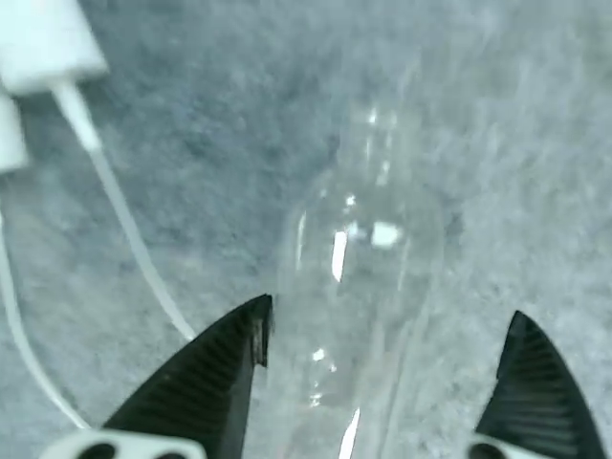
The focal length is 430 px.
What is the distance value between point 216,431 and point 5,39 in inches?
3.84

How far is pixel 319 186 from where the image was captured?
0.129 meters

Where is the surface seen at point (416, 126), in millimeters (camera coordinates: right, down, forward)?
(28, -29, 122)

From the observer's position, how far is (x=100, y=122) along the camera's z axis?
121mm

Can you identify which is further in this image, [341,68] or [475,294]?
[475,294]

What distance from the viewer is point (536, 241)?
135 mm

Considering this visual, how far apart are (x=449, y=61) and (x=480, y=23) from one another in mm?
11

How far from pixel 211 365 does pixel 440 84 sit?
92 millimetres

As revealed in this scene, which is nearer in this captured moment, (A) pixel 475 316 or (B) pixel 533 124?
(B) pixel 533 124

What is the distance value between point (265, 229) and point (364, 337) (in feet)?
0.160

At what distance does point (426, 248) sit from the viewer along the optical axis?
13.6 cm

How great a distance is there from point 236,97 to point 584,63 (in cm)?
9.4

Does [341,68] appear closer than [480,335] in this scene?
Yes

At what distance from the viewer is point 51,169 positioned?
0.414 ft

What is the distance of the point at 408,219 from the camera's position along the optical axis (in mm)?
133

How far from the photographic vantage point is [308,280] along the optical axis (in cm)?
13.8

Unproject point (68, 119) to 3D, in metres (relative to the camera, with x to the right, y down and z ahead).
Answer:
(-0.069, -0.031, 0.120)

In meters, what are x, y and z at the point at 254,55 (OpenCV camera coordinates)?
(-0.017, -0.046, 0.115)

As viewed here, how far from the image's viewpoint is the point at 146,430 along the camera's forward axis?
0.257ft

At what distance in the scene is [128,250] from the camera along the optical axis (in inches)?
5.36

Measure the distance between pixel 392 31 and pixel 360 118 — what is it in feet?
0.076
